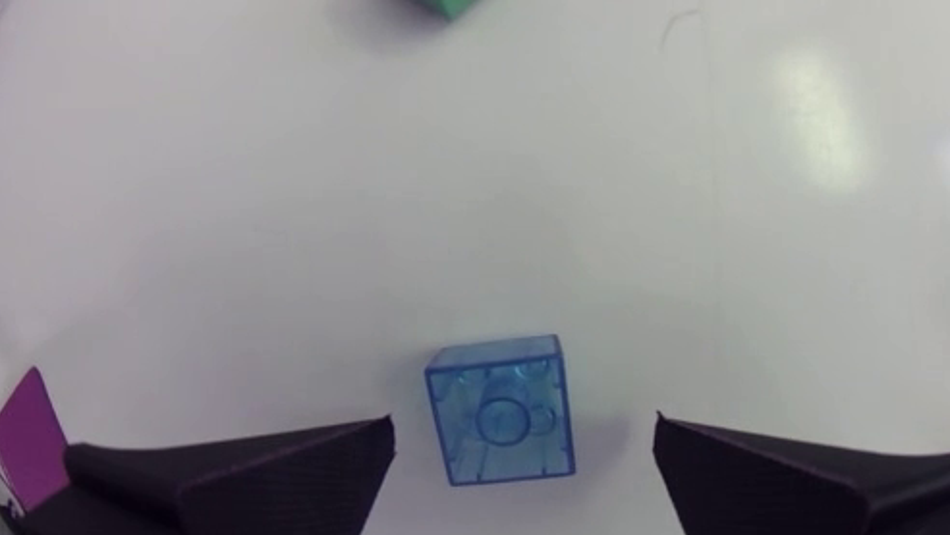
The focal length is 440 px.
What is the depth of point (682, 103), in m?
0.105
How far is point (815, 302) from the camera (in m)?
0.114
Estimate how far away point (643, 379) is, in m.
0.120
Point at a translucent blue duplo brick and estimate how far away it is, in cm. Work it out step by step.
Location: (495, 379)
Opposite edges: (434, 419), (568, 404)
Apparent size = sqrt((568 - 434)^2 + (419 - 404)^2) = 135 px
Real size ≈ 3.3 cm
Distance = focal length * real size / apparent size = 440 * 3.3 / 135 = 10.8 cm
